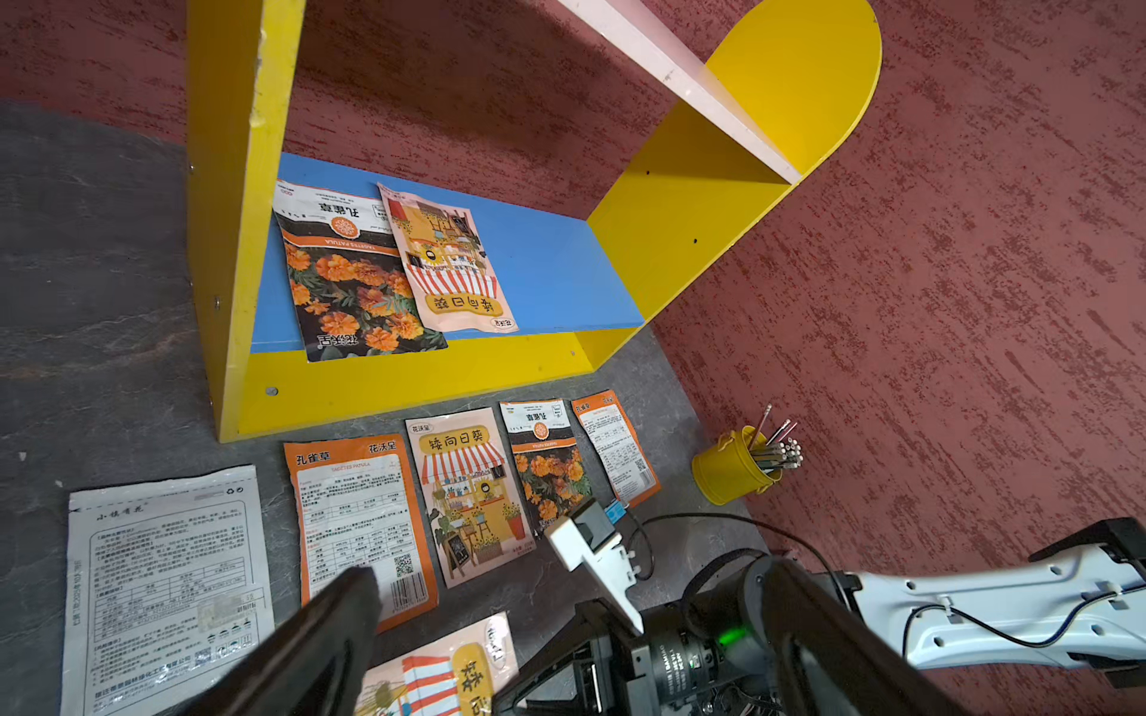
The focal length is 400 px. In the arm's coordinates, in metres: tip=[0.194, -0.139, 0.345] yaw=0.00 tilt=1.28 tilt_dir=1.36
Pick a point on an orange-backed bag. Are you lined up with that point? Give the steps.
Orange-backed bag: at (360, 523)
Where the gripper would land if lowered straight down: (309, 701)
Gap right in the picture ~ -0.005 m, ignoring height (the point only appears right of the landing spot because of the viewpoint)
Gap up in the picture ~ 0.122 m
Picture right, in the arm's axes = (cos(yaw), sin(yaw)) = (cos(0.00), sin(0.00)) = (1.000, 0.000)
Picture up, in the arm's axes = (-sin(yaw), cos(yaw)) = (0.000, 1.000)
Move = gap right * picture right + gap up * picture up = -0.005 * (1.000, 0.000) + 0.122 * (0.000, 1.000) = (-0.005, 0.122) m
Target = tip + move = (0.194, -0.139) + (-0.005, 0.122) = (0.189, -0.017) m
Length of the move = sqrt((-0.005)**2 + 0.122**2) = 0.122 m
Lined up (within 0.02 m)? 0.122 >= 0.02, so no
